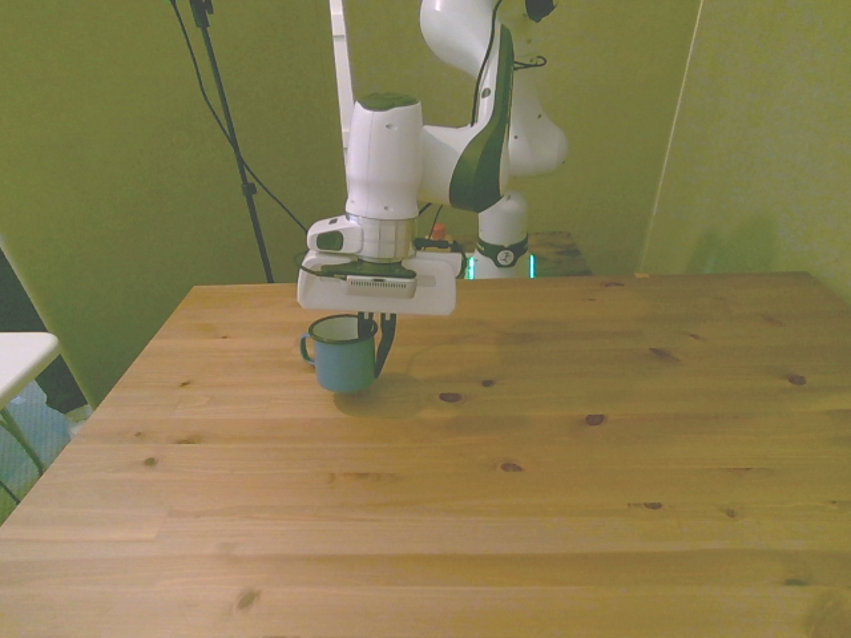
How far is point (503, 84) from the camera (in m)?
0.647
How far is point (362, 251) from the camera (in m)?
0.604
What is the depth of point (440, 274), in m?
0.645
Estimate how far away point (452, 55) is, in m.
0.709
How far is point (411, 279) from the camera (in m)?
0.647
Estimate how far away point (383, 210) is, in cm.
58.4
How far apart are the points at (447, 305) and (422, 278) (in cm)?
4.8
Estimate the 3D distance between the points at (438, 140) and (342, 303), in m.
0.231
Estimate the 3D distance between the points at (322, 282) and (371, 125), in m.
0.195
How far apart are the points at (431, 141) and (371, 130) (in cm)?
10.0
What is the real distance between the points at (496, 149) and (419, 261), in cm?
16.0
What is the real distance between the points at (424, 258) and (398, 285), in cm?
4.7
